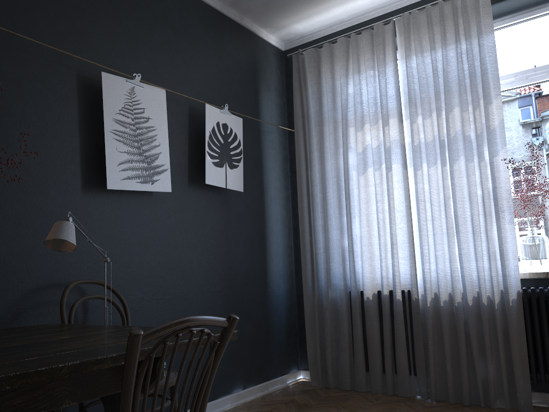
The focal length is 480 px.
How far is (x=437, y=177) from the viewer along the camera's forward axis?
332 centimetres

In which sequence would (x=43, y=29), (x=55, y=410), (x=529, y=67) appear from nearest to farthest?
1. (x=55, y=410)
2. (x=43, y=29)
3. (x=529, y=67)

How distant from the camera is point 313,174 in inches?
156

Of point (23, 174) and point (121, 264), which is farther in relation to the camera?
point (121, 264)

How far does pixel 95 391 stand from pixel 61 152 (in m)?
1.49

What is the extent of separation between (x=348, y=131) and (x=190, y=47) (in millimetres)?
1363

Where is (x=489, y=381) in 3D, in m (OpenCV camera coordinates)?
(1.36, 1.06, 3.00)

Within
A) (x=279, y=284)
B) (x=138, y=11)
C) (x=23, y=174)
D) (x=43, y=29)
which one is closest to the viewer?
(x=23, y=174)

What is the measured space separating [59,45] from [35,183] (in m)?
0.78

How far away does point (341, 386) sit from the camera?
3619 mm

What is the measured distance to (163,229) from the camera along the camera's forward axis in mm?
2993

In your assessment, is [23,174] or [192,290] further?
[192,290]

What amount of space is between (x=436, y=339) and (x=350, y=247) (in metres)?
0.90

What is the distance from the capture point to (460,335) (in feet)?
10.2

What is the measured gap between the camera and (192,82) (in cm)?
336

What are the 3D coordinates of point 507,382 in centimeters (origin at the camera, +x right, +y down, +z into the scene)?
(145, 105, 295)

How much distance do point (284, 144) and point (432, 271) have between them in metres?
1.73

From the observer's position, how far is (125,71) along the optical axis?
2.89 meters

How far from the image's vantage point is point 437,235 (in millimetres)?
3260

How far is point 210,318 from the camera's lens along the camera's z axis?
111cm

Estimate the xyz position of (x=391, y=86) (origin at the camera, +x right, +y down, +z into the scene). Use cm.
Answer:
(89, -97, 362)

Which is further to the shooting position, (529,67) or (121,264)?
(529,67)

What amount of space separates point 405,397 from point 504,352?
0.76 metres
